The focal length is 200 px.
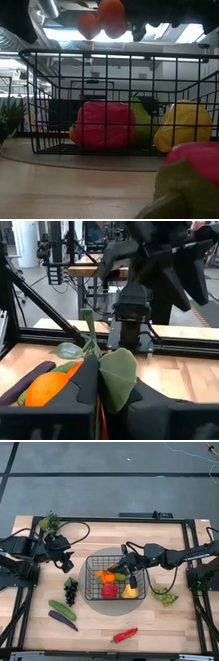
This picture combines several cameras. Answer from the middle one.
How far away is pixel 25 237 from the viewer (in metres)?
4.234

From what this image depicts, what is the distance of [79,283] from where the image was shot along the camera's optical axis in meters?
1.787

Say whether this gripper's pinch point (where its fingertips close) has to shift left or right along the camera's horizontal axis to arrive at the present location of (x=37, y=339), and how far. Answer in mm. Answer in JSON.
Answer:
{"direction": "left", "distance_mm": 216}

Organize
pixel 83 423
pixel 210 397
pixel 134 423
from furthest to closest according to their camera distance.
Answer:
1. pixel 210 397
2. pixel 134 423
3. pixel 83 423

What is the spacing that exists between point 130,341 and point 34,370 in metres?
0.273

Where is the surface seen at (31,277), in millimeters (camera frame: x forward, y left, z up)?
(4067, 1702, 1161)

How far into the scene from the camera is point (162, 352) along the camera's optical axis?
0.569 m

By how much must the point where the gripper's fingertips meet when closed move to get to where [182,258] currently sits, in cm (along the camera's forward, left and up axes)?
(17.1, -10.2, 11.5)

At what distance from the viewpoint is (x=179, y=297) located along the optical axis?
0.255 meters

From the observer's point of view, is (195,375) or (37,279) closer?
(195,375)

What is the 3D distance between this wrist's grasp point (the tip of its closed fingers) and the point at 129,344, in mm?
461

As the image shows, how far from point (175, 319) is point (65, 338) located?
2.528m

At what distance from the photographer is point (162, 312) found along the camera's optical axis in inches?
93.65

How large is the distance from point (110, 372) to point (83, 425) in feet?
0.164

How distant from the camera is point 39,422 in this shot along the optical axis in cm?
3.3

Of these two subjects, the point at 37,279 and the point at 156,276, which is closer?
the point at 156,276

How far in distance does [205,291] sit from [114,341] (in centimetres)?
33.1

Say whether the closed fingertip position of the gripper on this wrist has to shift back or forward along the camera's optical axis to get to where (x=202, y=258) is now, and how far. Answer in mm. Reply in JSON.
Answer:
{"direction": "forward", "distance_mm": 162}

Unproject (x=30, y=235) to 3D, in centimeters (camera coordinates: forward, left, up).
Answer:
(425.6, 181.7, 218.6)

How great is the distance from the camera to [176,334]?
2.176ft

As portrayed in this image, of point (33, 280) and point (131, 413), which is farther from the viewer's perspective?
point (33, 280)

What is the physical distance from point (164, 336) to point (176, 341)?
0.124 feet

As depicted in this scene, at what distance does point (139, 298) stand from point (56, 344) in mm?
274

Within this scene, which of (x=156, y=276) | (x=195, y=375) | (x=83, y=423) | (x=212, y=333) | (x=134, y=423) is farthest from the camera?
(x=212, y=333)

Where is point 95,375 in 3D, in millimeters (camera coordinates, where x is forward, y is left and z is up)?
(77, 6, -18)

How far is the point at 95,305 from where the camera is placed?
280.4cm

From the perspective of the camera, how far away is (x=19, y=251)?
4.302 meters
